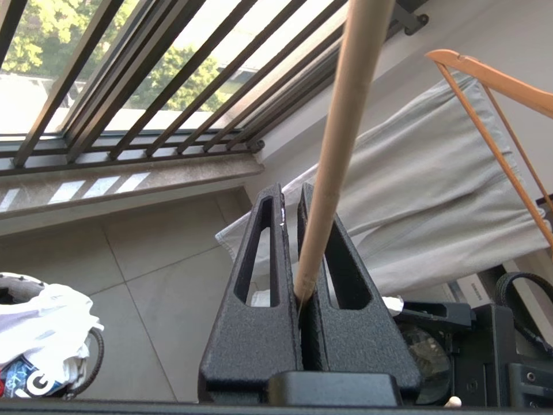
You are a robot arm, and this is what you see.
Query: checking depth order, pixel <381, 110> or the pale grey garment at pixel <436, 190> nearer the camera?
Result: The pale grey garment at pixel <436, 190> is nearer the lens.
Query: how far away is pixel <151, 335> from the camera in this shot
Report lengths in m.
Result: That's 1.352 meters.
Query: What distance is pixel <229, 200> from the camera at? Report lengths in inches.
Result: The depth is 77.9 inches.
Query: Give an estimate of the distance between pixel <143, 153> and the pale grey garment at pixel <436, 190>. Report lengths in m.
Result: ~0.886 meters
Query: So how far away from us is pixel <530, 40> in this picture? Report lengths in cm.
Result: Looks like 112.5 centimeters.
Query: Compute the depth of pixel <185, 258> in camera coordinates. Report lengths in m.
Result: It's roughly 1.615 meters from the lens.
